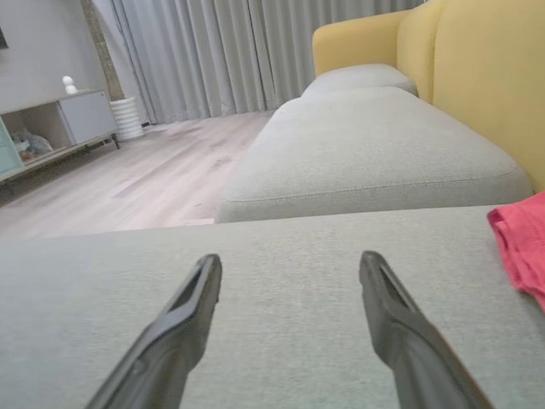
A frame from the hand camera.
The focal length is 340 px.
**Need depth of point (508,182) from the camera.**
54 cm

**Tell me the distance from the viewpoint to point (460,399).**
6 cm

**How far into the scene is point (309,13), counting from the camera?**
330 cm

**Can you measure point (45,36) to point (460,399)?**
356 cm

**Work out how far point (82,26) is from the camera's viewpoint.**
321 cm

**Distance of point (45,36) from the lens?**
282 cm

